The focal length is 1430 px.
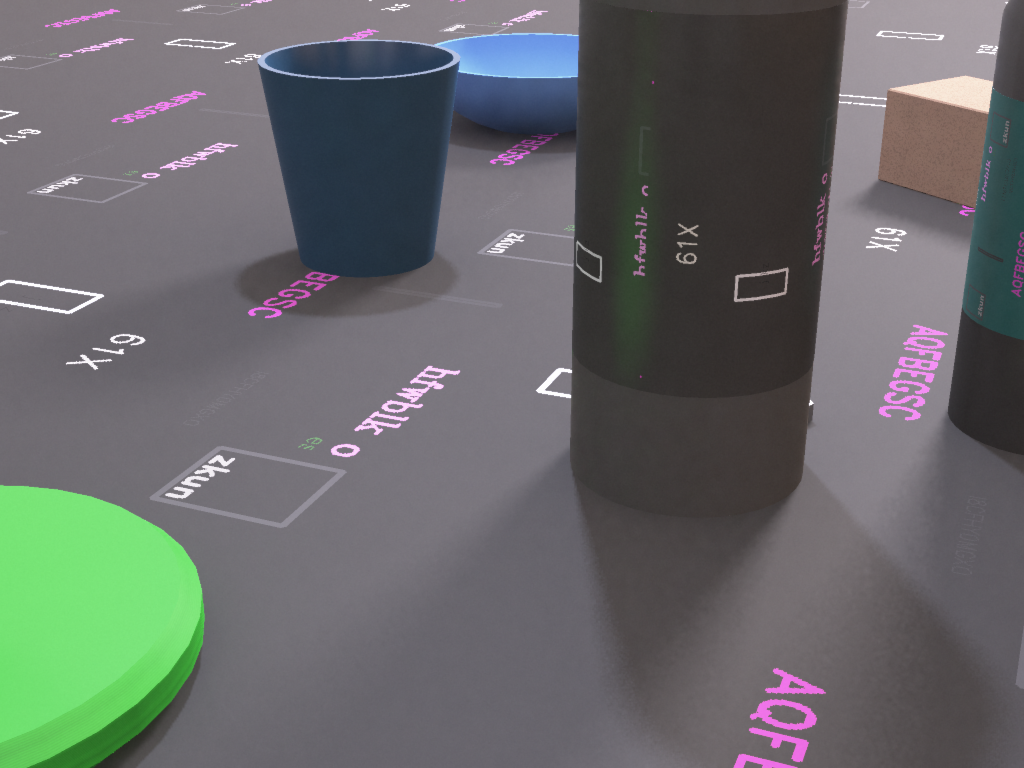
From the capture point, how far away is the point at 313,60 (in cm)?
65.7

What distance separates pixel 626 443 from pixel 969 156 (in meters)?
0.376

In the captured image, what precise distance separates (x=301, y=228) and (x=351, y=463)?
19.6 cm

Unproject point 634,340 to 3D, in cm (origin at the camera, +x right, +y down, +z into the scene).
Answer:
(3.6, -1.3, 41.9)

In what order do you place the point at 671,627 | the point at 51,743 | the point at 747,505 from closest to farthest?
the point at 51,743 < the point at 671,627 < the point at 747,505

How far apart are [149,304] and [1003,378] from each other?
0.342m

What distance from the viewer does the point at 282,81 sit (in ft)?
1.959

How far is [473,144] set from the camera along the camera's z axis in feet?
2.783

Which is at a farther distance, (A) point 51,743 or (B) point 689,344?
(B) point 689,344

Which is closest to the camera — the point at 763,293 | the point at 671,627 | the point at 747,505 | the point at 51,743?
the point at 51,743

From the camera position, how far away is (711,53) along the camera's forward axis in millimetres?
379

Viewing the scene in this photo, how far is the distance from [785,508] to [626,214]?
0.350ft

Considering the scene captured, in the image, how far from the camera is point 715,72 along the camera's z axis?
15.01 inches

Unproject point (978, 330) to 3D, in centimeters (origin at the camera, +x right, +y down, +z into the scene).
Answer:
(15.5, -1.8, 47.5)

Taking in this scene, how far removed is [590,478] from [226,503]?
11.3cm

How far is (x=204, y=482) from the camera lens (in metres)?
0.456

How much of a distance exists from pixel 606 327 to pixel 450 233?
27.8cm

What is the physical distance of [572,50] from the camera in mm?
941

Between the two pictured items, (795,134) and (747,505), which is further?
(747,505)

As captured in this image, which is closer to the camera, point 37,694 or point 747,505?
point 37,694

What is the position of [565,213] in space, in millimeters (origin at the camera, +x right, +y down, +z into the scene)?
(27, -86, 722)

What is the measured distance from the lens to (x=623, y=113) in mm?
397

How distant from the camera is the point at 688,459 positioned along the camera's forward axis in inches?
16.86
